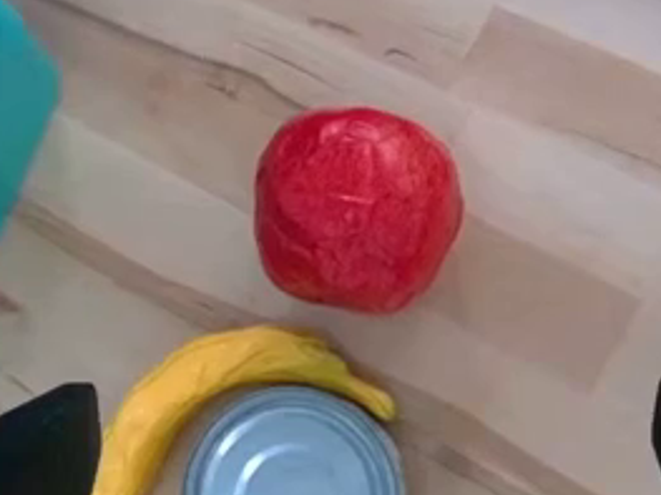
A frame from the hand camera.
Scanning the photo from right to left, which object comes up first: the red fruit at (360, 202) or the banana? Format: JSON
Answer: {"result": "the red fruit"}
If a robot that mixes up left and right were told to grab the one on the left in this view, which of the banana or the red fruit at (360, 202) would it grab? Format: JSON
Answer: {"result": "the red fruit"}
